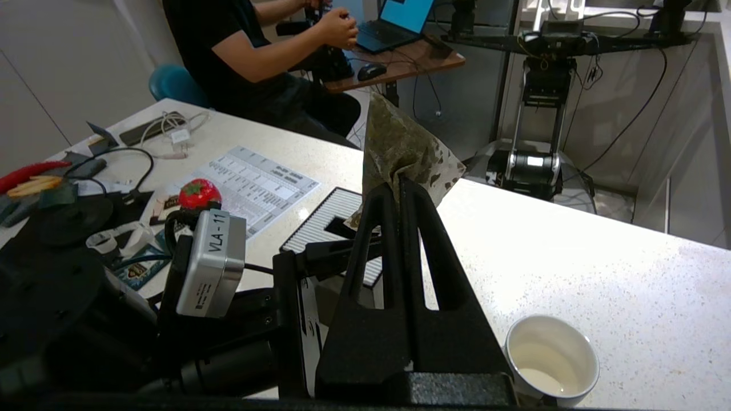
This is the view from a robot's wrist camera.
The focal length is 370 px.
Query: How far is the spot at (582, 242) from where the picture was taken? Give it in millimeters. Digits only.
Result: 597
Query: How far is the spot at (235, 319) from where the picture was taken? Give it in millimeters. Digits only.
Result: 243
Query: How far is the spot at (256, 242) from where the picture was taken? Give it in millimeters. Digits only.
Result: 682
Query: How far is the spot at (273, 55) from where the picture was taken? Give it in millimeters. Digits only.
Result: 1104
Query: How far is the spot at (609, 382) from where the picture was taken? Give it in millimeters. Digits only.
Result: 444
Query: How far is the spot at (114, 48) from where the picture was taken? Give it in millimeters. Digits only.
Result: 1935
